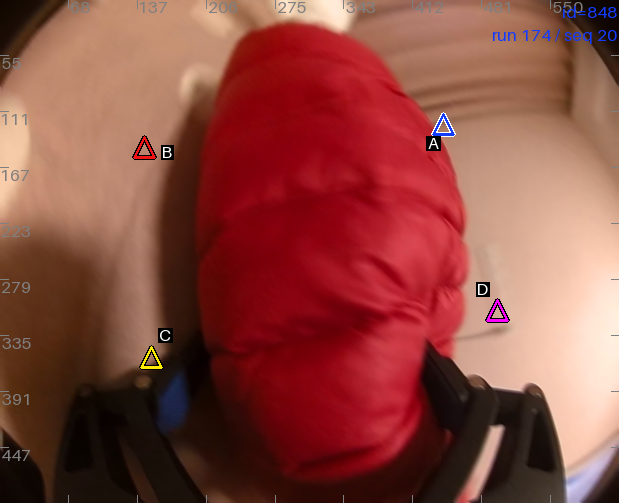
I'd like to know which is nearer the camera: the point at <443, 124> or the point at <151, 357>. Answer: the point at <151, 357>
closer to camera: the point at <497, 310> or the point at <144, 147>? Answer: the point at <144, 147>
